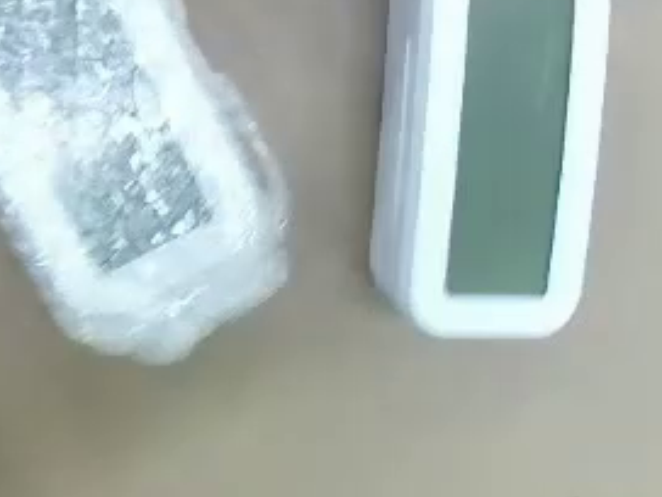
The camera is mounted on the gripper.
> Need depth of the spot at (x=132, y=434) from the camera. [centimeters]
28.7
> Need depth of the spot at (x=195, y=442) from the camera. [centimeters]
29.4
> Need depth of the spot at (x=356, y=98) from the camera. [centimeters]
28.8
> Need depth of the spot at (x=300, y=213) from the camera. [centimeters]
29.0
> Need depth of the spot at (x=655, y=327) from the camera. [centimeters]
33.8
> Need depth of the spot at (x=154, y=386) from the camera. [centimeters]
28.6
